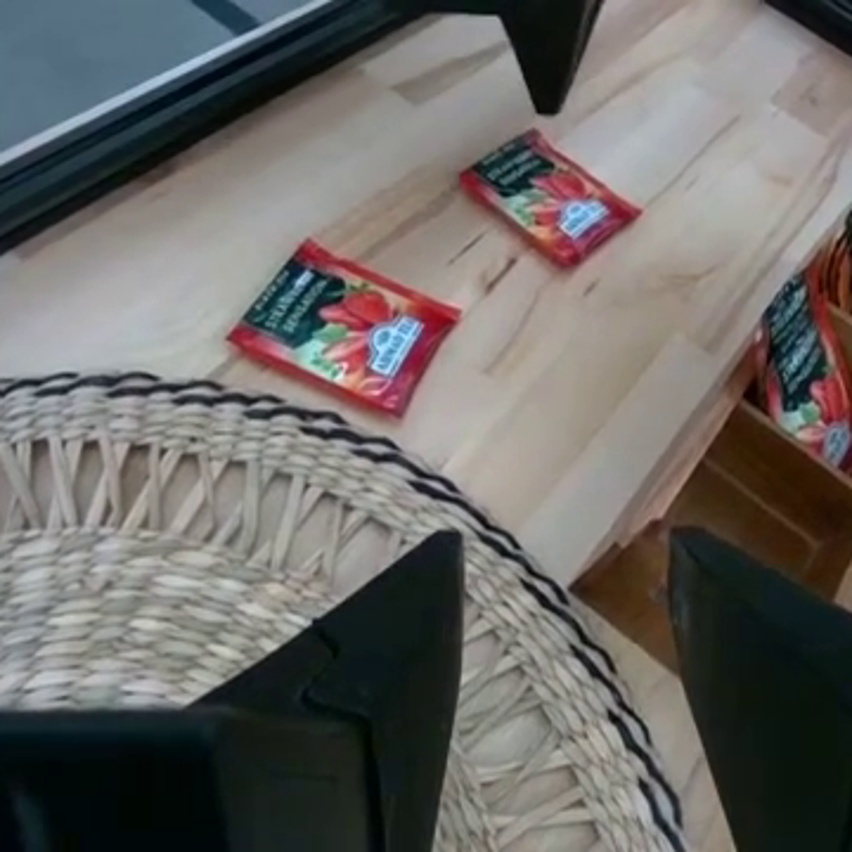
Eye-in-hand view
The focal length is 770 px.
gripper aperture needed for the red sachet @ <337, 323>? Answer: The red sachet @ <337, 323> is roughly 72 mm across.
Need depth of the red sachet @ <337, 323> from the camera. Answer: Measured from the camera, the red sachet @ <337, 323> is 314 mm away.
